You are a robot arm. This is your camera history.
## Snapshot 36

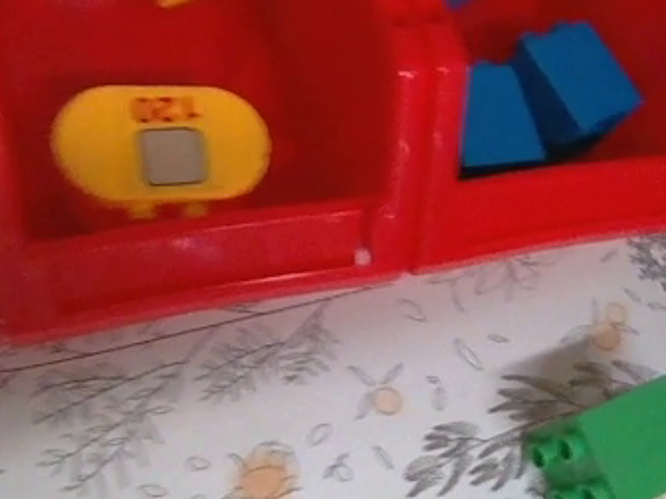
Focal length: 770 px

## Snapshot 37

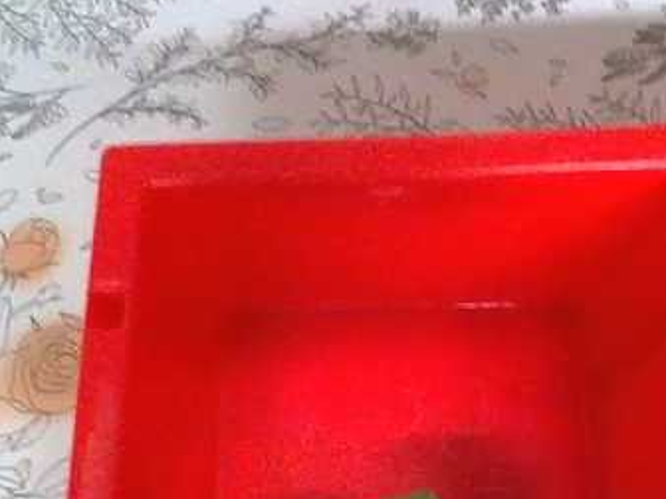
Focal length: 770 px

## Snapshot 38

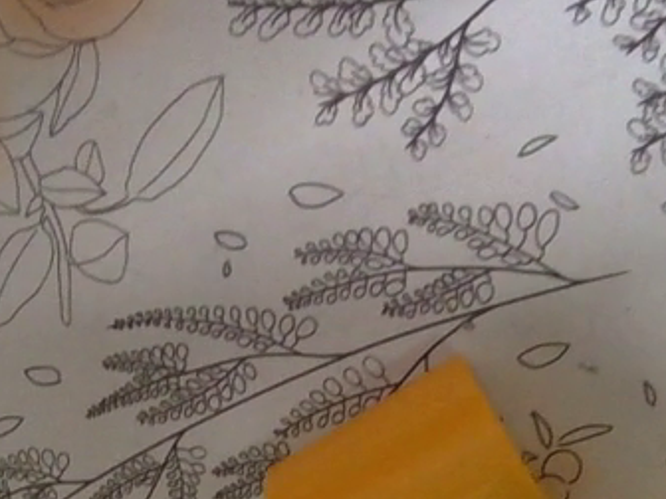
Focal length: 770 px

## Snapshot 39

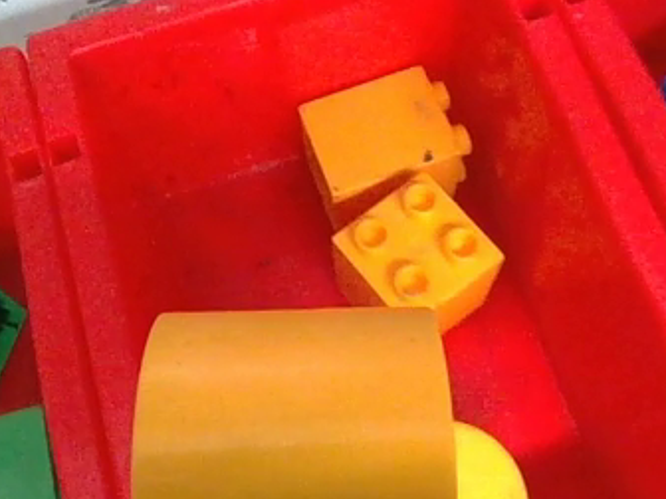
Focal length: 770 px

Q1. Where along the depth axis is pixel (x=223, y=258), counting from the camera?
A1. 24.3 centimeters.

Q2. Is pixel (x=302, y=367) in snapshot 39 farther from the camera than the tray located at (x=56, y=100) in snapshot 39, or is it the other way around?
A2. The tray located at (x=56, y=100) in snapshot 39.

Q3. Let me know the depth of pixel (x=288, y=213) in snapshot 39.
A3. 24.8 centimeters.

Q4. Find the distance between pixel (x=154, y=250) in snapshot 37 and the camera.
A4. 15.4 centimeters.

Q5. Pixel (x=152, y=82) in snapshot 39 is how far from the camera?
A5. 20.0 centimeters.

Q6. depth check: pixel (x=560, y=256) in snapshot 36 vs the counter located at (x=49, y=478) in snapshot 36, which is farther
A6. Pixel (x=560, y=256) in snapshot 36.

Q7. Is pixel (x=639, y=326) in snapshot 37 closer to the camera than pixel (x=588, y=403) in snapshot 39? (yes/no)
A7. Yes.

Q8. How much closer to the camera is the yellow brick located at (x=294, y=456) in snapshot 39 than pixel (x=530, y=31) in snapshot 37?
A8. 18.2 centimeters.

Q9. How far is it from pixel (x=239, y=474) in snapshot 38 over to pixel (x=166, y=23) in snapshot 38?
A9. 6.4 centimeters.

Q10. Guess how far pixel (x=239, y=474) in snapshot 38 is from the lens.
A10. 10.8 centimeters.

